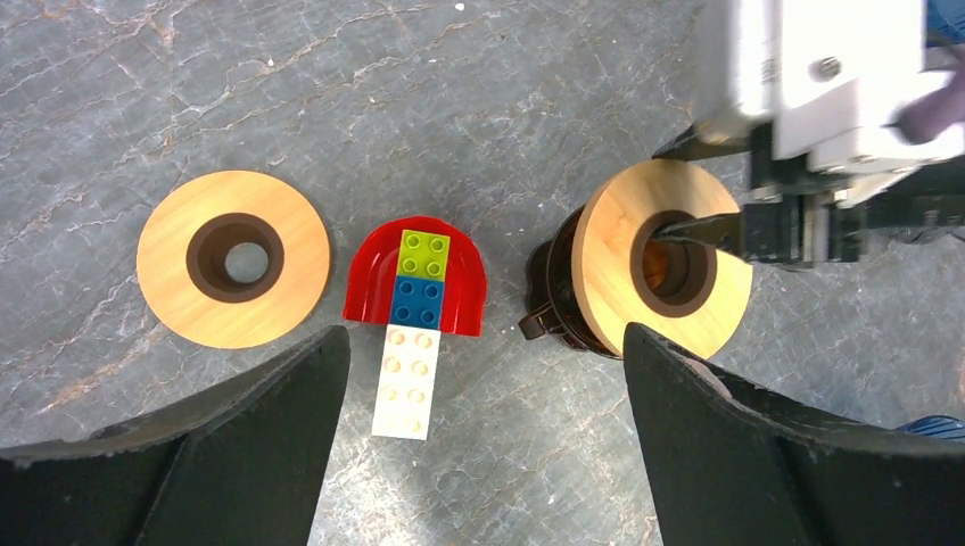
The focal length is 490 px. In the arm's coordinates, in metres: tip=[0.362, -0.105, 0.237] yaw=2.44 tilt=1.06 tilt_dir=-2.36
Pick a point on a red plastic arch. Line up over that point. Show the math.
Red plastic arch: pixel (366, 307)
Spot straight below the gripper: (439, 350)
Error right in the picture: about -0.052 m
Error up in the picture: about 0.029 m
Picture right, in the arm's axes = (cos(yaw), sin(yaw)) = (cos(2.44), sin(2.44)) = (-0.764, 0.645)
Picture up, in the arm's axes = (-sin(yaw), cos(yaw)) = (-0.645, -0.764)
Move = error right * picture right + error up * picture up = -0.052 * (-0.764, 0.645) + 0.029 * (-0.645, -0.764) = (0.021, -0.056) m
Target = tip + move = (0.362, -0.105) + (0.021, -0.056) = (0.383, -0.161) m
Distance to move = sqrt(0.021^2 + (-0.056)^2) = 0.060 m
Lined up before moving (within 0.02 m)? 0.060 >= 0.02, so no
